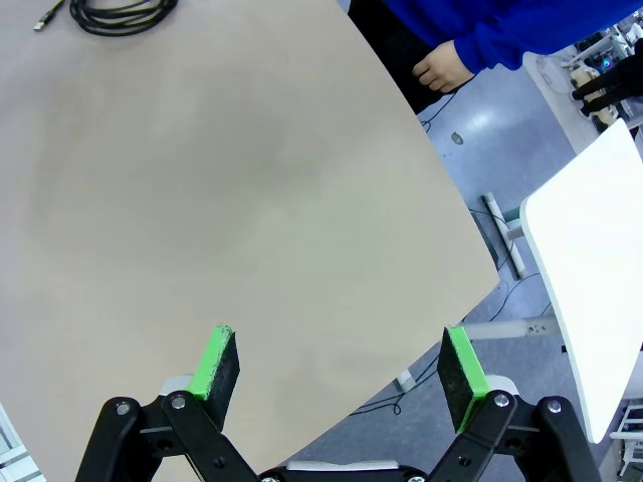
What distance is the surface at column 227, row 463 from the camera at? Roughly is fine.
approx. 8 cm
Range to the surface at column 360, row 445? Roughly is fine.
approx. 126 cm
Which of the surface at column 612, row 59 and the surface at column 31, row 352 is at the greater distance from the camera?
the surface at column 612, row 59
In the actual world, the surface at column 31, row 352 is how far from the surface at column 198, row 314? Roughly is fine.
approx. 17 cm
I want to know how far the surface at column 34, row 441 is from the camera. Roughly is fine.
approx. 22 cm
